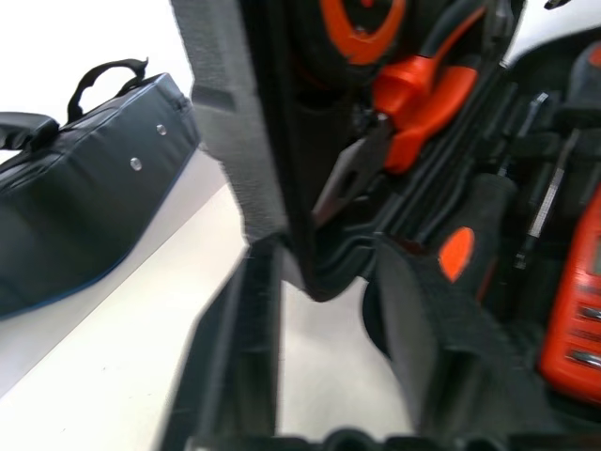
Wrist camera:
1. Find the distance between pixel x=533, y=163 and the camera. In centimetres, please. Answer in JSON.
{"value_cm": 15.9}
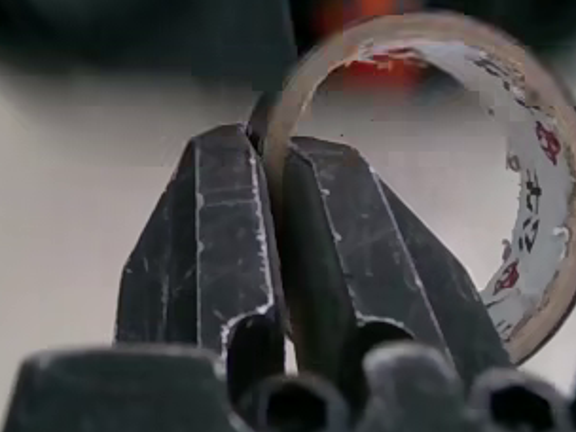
2. Find the distance between pixel x=65, y=0 and the camera. In centimetres, please. Answer in JSON.
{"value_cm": 14.4}
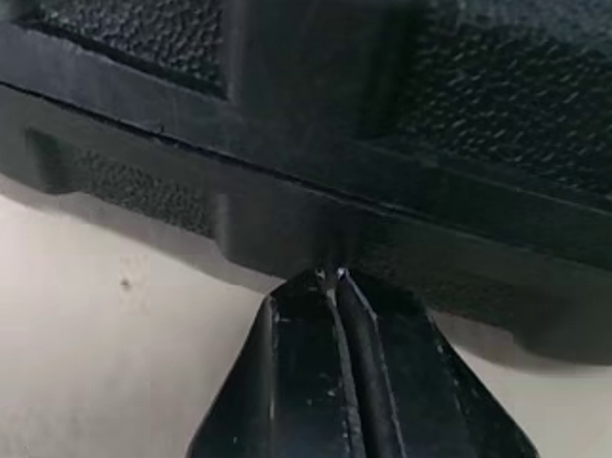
3. Find the distance between pixel x=183, y=253 and the camera. In centimetres, please. Answer in JSON.
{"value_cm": 11.0}
